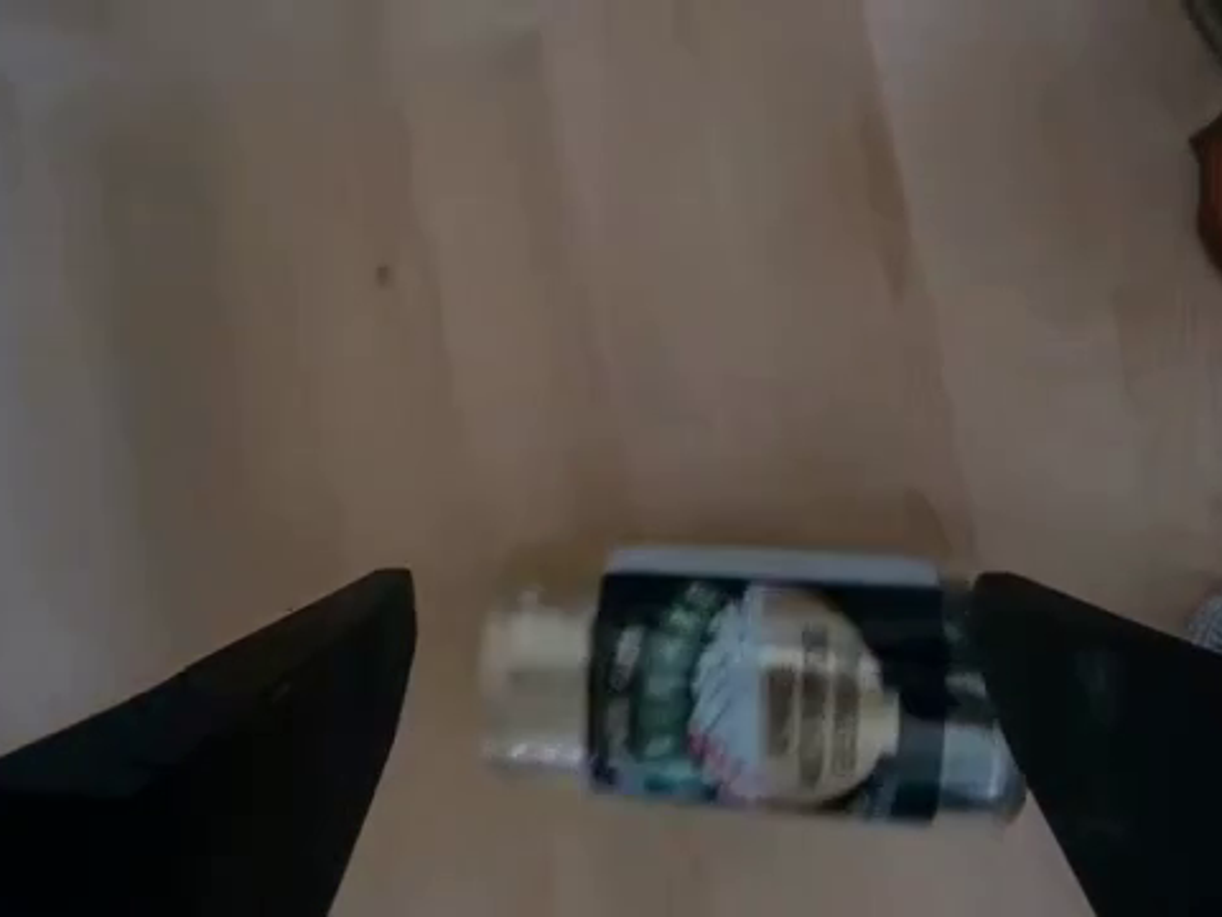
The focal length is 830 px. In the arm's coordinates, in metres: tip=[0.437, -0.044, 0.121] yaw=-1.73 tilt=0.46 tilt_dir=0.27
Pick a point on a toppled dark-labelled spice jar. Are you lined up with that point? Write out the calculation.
Toppled dark-labelled spice jar: pixel (752, 686)
Spot straight below the gripper: (737, 576)
Offset right in the image ≈ 0.003 m
Offset up in the image ≈ -0.021 m
Image right, in the arm's axes = (cos(yaw), sin(yaw)) = (cos(-1.73), sin(-1.73)) = (-0.159, -0.987)
Image up, in the arm's axes = (-sin(yaw), cos(yaw)) = (0.987, -0.159)
Move = offset right * image right + offset up * image up = 0.003 * (-0.159, -0.987) + (-0.021) * (0.987, -0.159) = (-0.021, 0.000) m
New position = tip + move = (0.437, -0.044) + (-0.021, 0.000) = (0.416, -0.044) m
Length of the move = sqrt((-0.021)^2 + 0.000^2) = 0.021 m
Lined up (within 0.02 m)? 0.021 >= 0.02, so no
